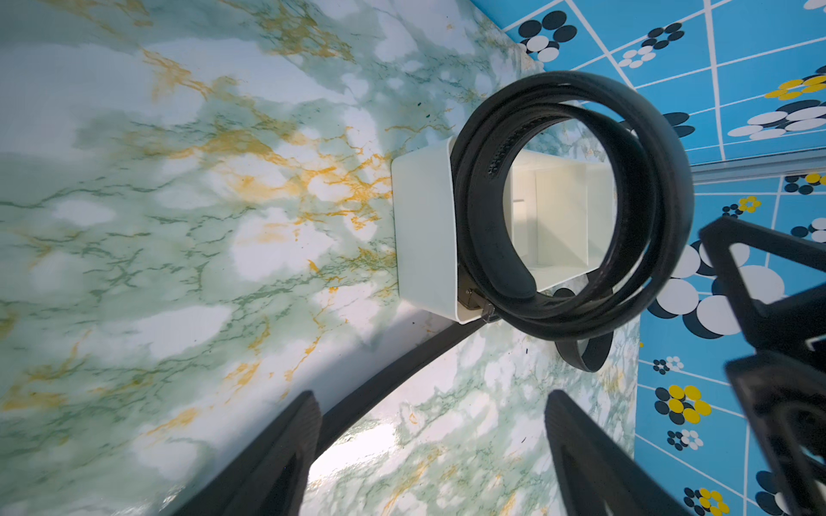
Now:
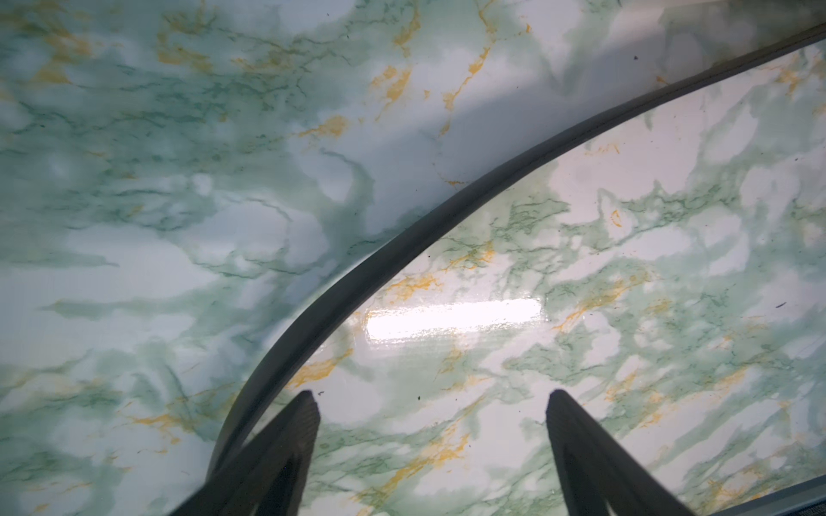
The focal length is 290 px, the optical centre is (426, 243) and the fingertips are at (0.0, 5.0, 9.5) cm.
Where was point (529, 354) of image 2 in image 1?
out of view
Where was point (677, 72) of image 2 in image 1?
[438, 326]
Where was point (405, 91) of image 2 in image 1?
[253, 377]
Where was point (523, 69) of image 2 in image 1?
[344, 343]
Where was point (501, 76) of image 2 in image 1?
[329, 350]
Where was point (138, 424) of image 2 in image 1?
out of view
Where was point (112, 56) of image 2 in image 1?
out of view
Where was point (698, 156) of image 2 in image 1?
[457, 365]
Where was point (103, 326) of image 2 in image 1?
out of view
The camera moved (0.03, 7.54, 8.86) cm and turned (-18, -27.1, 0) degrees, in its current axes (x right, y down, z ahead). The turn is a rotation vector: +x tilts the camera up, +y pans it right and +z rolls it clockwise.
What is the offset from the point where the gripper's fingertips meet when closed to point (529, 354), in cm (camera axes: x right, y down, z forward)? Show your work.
Same point in image 1: out of view, so can't triangulate
Depth by eye ≈ 19.1 cm
Right of the camera ≈ 6.8 cm
Down from the camera ≈ 6.9 cm
From the fingertips = (right, down, depth) − fingertips = (6.8, 6.9, 19.1) − (0.0, 5.0, 9.5) = (6.8, 1.9, 9.6) cm
Would closing now pinch that exact spot? no
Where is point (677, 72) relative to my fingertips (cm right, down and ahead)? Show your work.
Same point in image 1: (438, 326)
Lens distortion: small, but non-square pixels can throw off triangulation
Depth by eye ≈ 15.7 cm
Right of the camera ≈ 13.6 cm
Down from the camera ≈ -8.7 cm
From the fingertips = (right, down, depth) − fingertips = (13.6, -8.7, 15.7) − (0.0, 5.0, 9.5) = (13.6, -13.7, 6.2) cm
Would closing now pinch that exact spot? no
